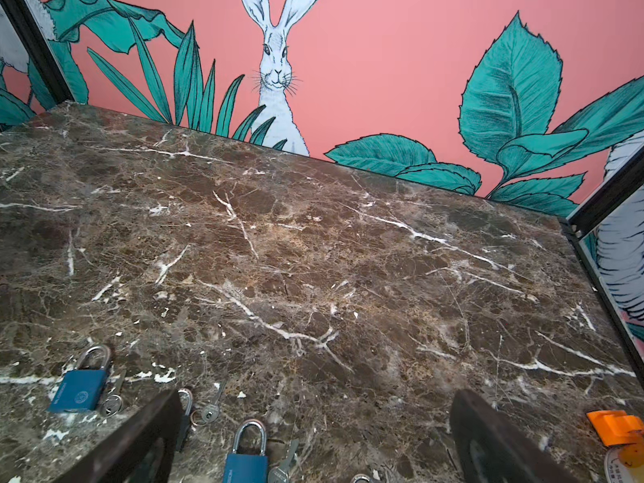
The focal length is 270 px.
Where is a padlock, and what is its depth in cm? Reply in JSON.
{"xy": [77, 395], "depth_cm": 26.3}
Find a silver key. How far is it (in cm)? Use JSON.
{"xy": [210, 412], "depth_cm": 27.5}
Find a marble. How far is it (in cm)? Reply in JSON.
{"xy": [356, 292], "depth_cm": 38.5}
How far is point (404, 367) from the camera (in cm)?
32.5
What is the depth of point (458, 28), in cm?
43.1
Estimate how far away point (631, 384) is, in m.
0.34
